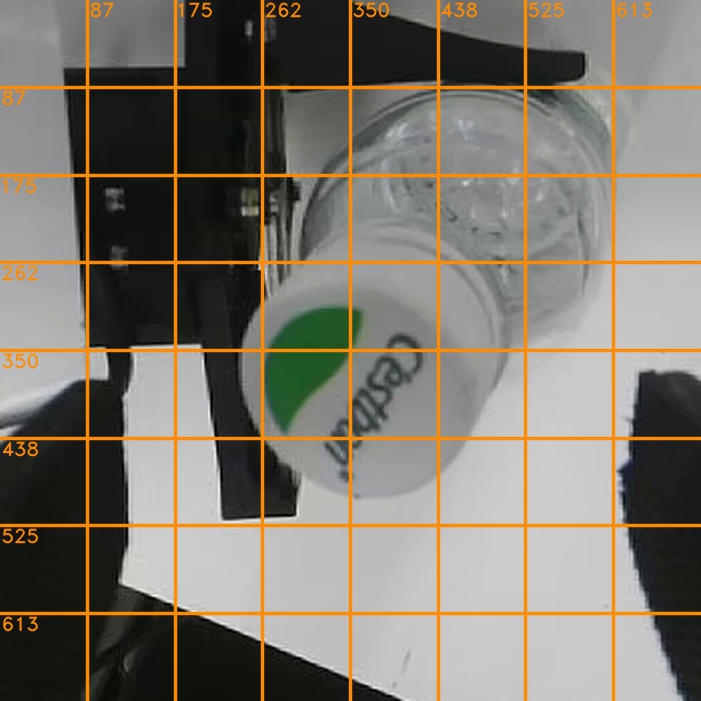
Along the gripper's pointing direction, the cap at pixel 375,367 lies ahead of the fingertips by 0.7 centimetres.
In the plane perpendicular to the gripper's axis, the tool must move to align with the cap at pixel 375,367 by 0.0 centimetres left and 0.8 centimetres up.
